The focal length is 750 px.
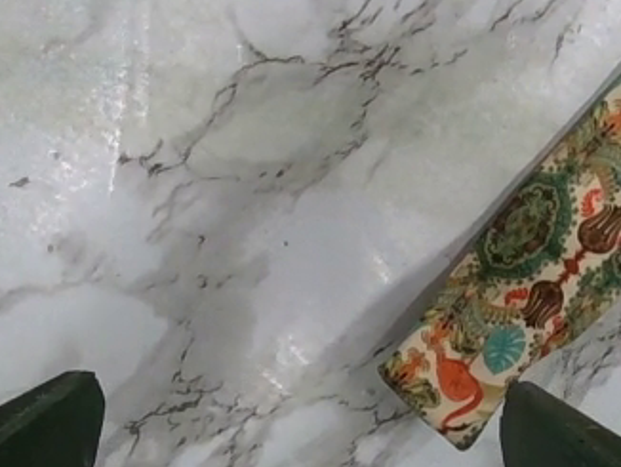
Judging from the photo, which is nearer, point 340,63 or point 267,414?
point 340,63

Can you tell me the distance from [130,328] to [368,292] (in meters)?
0.08

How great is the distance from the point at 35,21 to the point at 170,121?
0.05 m

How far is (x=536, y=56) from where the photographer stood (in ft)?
0.80

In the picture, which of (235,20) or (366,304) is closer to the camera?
(235,20)

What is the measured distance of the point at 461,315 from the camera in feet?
0.77

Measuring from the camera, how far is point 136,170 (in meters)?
0.24

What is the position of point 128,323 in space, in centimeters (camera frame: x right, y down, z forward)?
(-6.1, 3.0, 24.9)

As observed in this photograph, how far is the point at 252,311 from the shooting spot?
0.827 ft

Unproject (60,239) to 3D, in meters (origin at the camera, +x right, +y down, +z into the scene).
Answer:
(-0.080, 0.002, 0.242)

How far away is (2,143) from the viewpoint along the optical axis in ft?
0.77

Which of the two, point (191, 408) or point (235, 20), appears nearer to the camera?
point (235, 20)

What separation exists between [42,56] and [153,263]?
0.233 feet

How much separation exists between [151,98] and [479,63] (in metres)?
0.10

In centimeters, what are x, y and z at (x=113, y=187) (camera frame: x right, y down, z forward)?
(-6.2, -1.4, 24.0)

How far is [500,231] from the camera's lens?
244 millimetres

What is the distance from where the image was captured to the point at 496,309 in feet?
0.76

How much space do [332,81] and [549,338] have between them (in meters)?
0.11

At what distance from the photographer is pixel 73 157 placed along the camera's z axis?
238 millimetres

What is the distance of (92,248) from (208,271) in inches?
1.49

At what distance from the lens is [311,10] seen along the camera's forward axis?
23.6 cm
